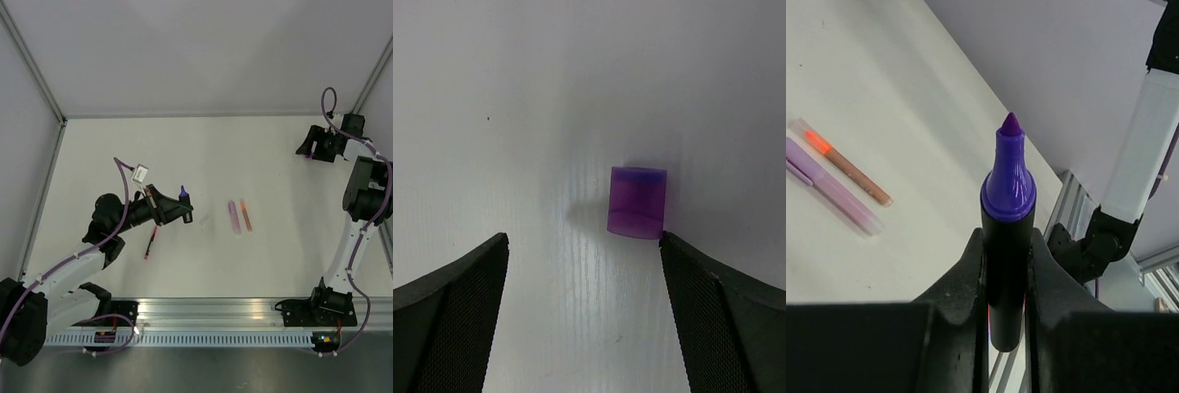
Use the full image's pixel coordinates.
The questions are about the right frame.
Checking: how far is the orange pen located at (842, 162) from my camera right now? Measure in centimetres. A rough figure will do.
38 centimetres

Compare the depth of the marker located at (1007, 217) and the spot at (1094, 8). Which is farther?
the spot at (1094, 8)

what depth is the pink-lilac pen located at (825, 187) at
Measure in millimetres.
351 millimetres

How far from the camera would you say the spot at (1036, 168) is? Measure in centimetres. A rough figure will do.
72 centimetres

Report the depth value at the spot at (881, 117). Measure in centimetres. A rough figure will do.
47 centimetres

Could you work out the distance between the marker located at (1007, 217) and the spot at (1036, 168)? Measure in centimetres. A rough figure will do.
62 centimetres

